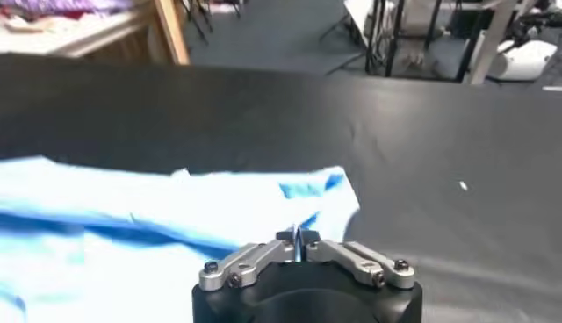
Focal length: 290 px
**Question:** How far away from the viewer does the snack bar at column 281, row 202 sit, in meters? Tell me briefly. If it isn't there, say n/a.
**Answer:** n/a

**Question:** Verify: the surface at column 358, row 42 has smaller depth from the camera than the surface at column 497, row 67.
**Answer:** no

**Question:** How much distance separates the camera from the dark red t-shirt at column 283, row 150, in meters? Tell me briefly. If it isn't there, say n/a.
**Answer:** n/a

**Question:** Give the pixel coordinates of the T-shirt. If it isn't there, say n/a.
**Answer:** column 157, row 219

